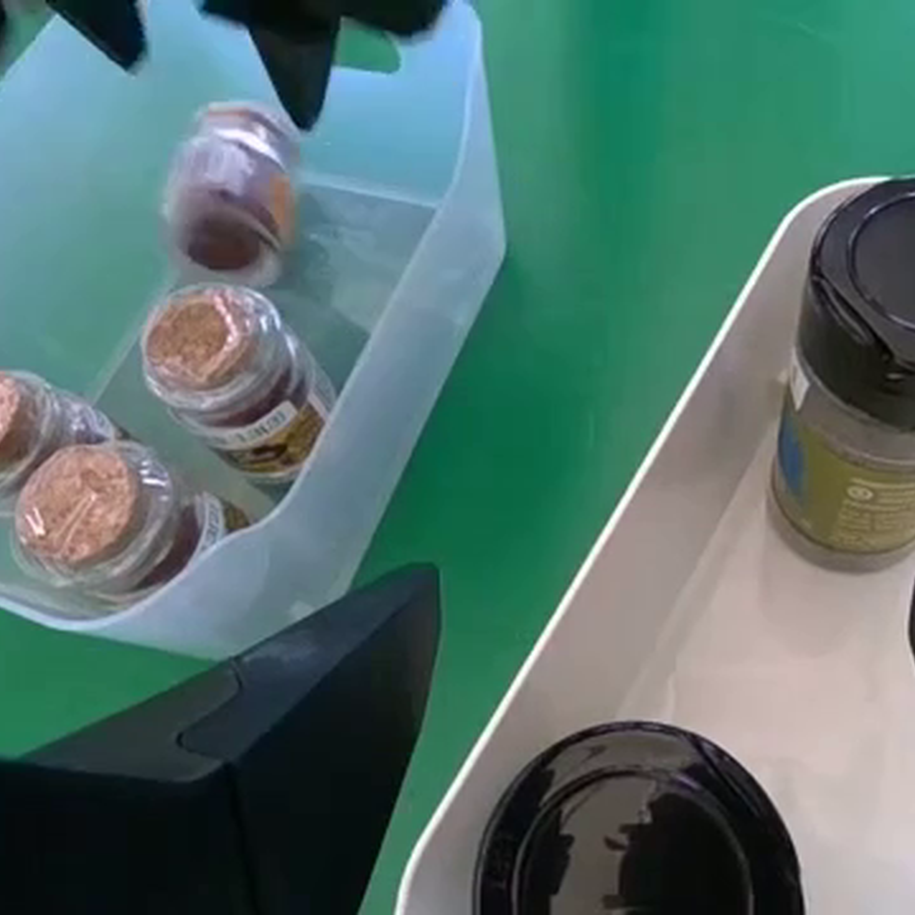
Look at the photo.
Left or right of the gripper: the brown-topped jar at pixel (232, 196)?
left
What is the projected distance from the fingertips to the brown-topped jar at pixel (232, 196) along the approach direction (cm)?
19.1 centimetres
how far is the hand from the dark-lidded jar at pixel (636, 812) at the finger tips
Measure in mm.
28 millimetres
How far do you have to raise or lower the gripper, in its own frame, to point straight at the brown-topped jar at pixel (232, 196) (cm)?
up: 4.6 centimetres
